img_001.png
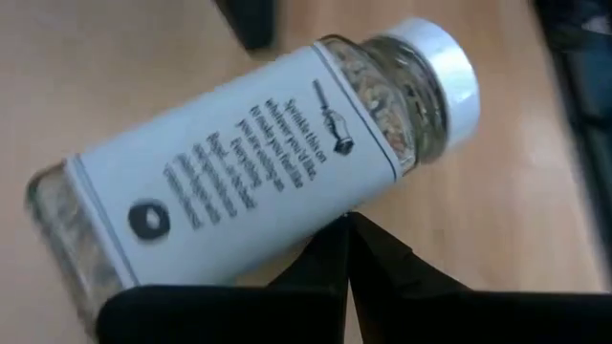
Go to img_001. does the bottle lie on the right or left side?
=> Left.
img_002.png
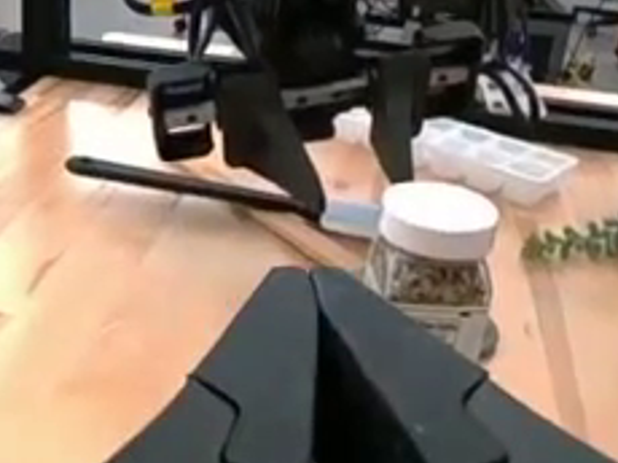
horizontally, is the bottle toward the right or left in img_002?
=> Right.
